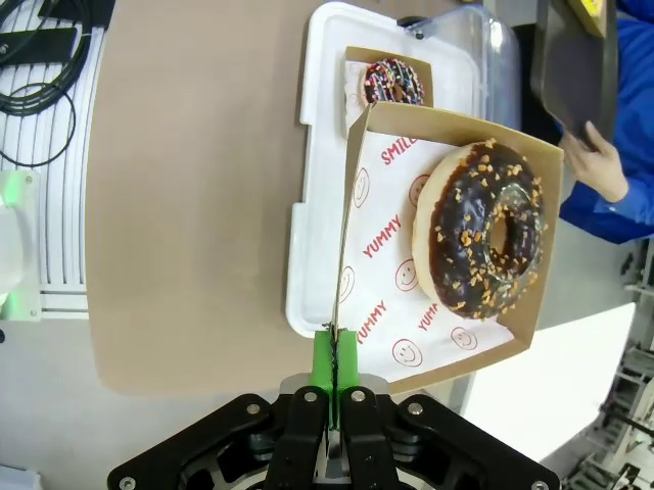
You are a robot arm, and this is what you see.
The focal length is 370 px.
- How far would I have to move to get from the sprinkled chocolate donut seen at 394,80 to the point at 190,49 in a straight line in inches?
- ~10.5 in
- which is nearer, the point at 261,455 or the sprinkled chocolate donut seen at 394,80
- Should be the point at 261,455.
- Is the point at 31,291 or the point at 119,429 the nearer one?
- Closer: the point at 31,291
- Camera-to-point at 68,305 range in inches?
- Somewhere near 19.3 in.
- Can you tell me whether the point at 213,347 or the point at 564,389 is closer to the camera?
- Looks like the point at 213,347.
